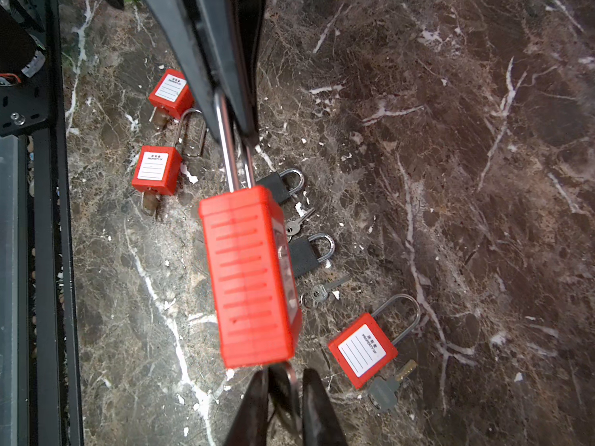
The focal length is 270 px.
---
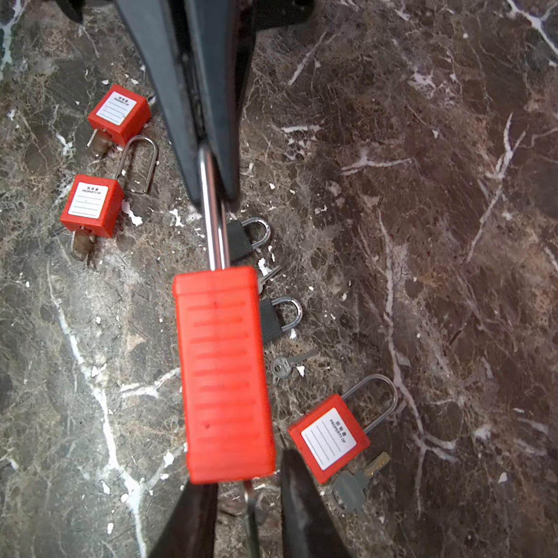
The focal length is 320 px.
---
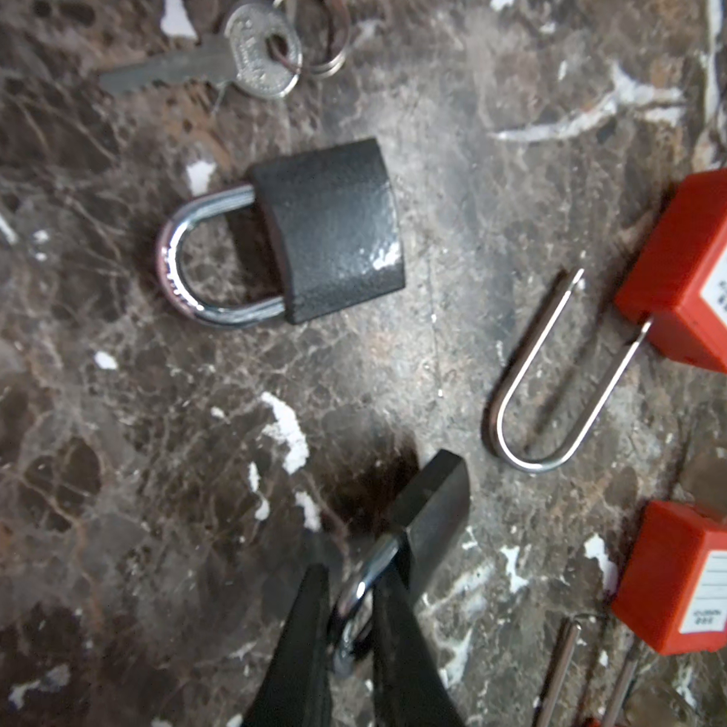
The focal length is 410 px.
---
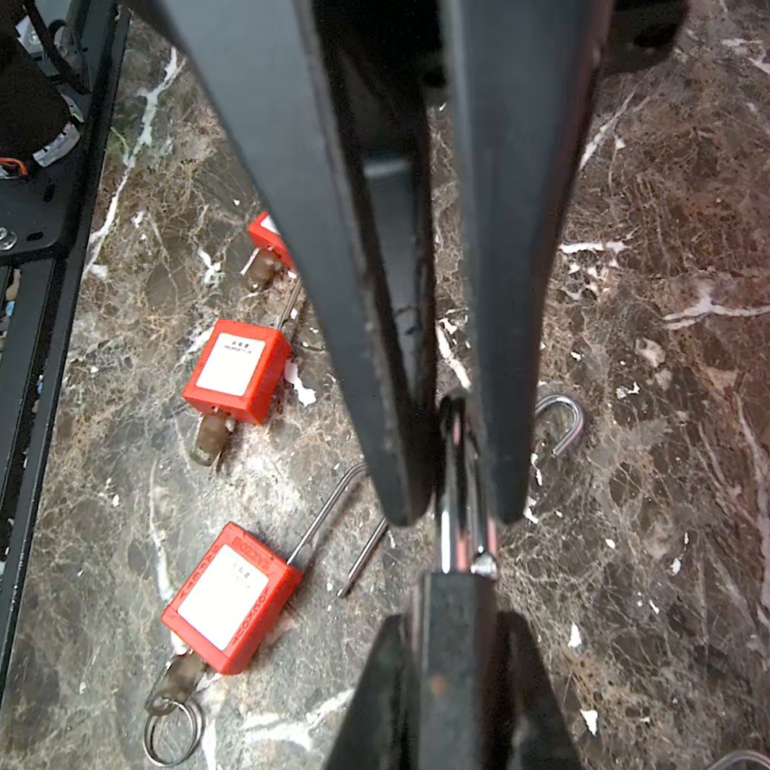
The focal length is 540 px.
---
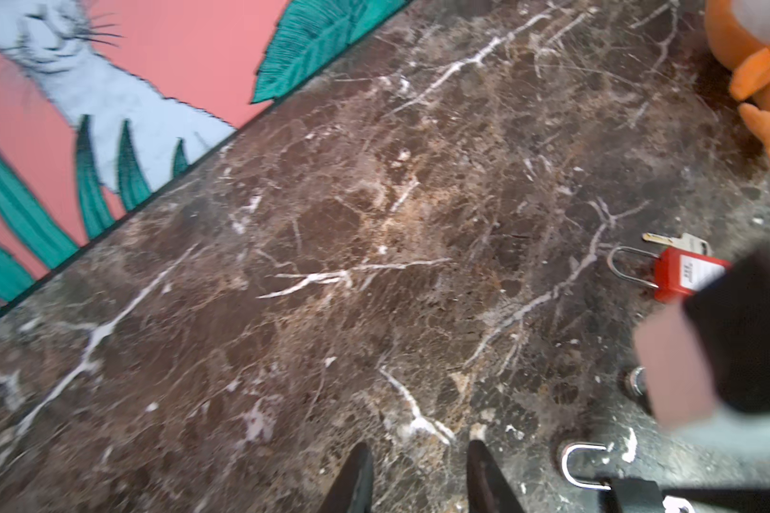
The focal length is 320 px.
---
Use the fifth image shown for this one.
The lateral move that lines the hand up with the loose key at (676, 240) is 23.1 centimetres to the right.
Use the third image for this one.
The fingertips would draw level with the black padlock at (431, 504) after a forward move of 0.9 centimetres.
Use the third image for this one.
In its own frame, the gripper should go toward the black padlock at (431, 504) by 2.0 centimetres to the right and 1.5 centimetres up.
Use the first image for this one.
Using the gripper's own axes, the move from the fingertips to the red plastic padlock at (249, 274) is 0.8 centimetres to the left, 4.4 centimetres up and 0.0 centimetres back.
